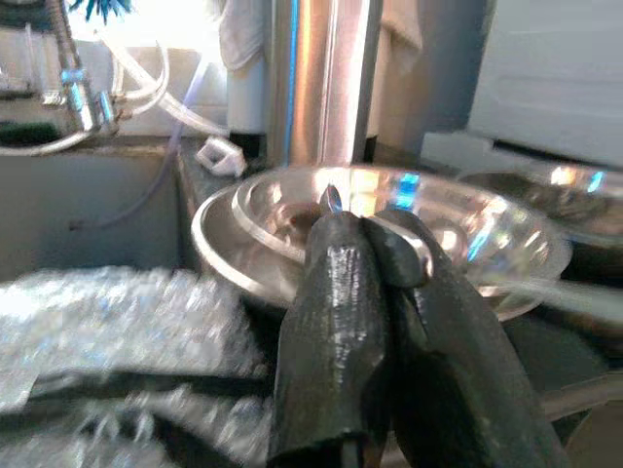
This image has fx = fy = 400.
does the surface at <568, 130> sit closer to the lens than the surface at <388, 236> does
(yes/no)
no
does the surface at <42, 448> sit closer to the lens than the surface at <257, 407> does
(yes/no)
yes
does the surface at <522, 69> sit closer to the lens than the surface at <91, 290> does
(yes/no)
no
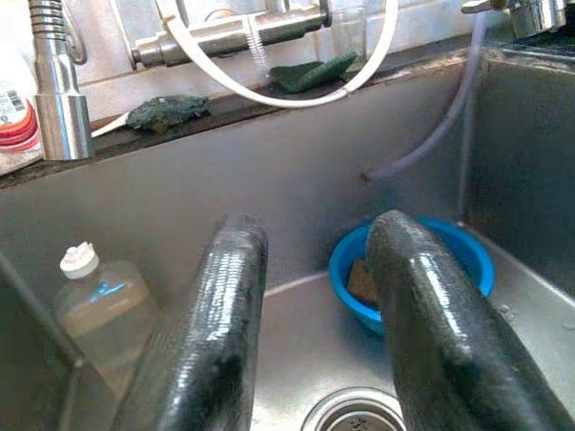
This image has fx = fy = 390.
does the surface at <88, 131> sit closer to the lens than the surface at <345, 324> does
(yes/no)
yes
does the surface at <351, 30> sit closer to the lens than the surface at <377, 412> does
(yes/no)
no
does the surface at <70, 146> sit closer to the lens than the surface at <93, 409> does
(yes/no)
yes
